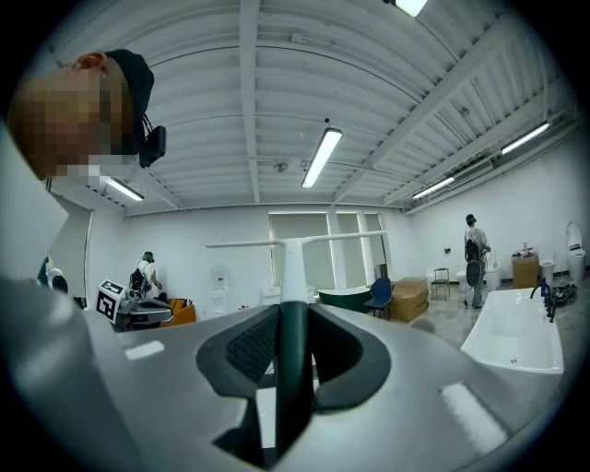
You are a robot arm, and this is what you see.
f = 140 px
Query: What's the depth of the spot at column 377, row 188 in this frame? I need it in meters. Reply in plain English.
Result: Along the camera's viewing axis, the spot at column 377, row 188 is 3.243 m out.
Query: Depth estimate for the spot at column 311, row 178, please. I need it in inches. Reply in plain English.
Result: The range from the camera to the spot at column 311, row 178 is 82.8 in.
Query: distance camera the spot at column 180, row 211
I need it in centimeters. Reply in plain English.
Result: From the viewpoint of this photo, the spot at column 180, row 211 is 292.9 cm away.
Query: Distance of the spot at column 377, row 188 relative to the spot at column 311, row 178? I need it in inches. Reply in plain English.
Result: A straight line from the spot at column 311, row 178 to the spot at column 377, row 188 would be 88.5 in long.
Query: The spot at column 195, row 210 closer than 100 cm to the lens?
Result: no
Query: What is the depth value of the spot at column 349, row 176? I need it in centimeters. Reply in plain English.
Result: The range from the camera to the spot at column 349, row 176 is 270.0 cm.
